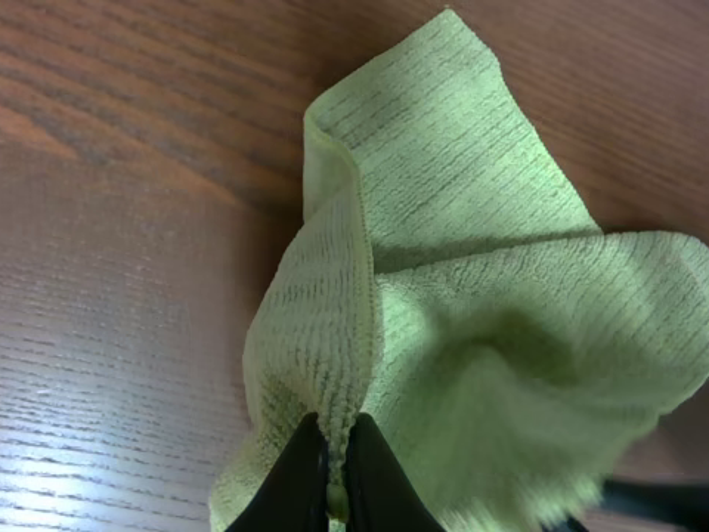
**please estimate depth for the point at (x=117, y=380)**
Its depth is about 20.3 centimeters.

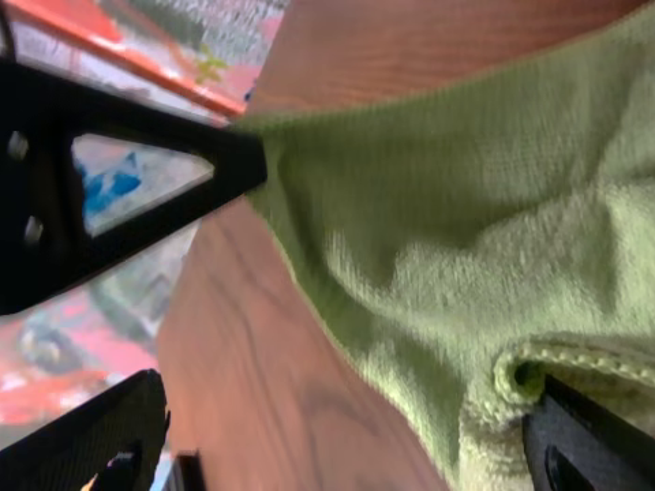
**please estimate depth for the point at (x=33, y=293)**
Its depth is about 10.8 centimeters.

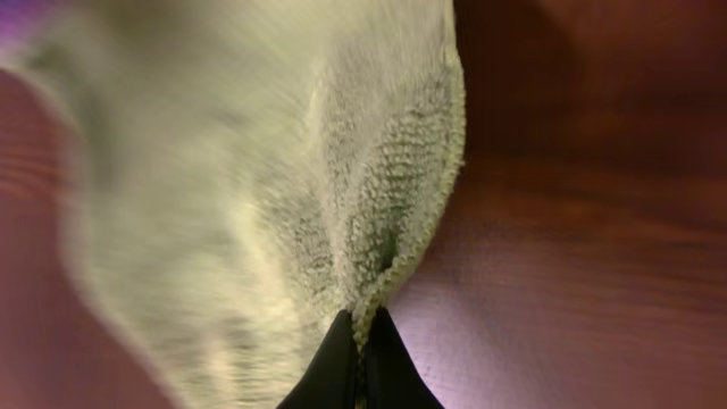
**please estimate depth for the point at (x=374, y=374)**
Its depth is about 6.4 centimeters.

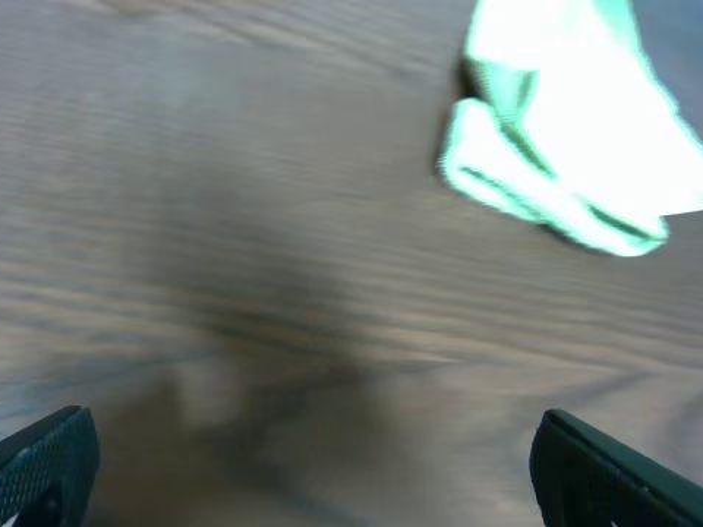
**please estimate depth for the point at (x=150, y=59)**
Its depth is about 23.4 centimeters.

